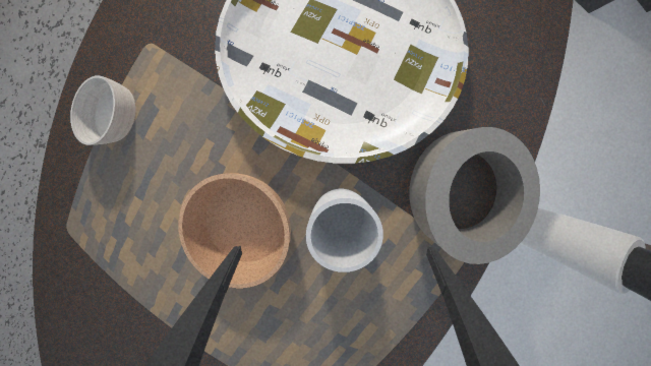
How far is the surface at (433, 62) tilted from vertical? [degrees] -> roughly 69 deg
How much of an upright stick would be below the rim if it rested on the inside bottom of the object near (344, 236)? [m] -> roughly 0.069 m
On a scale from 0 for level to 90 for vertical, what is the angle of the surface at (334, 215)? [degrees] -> roughly 0 deg
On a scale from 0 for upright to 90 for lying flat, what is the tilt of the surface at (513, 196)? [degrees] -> roughly 0 deg
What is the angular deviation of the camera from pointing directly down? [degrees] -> roughly 5 deg
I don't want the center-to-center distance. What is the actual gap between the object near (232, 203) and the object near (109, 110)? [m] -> roughly 0.109 m
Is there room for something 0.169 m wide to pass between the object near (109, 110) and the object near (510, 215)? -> yes
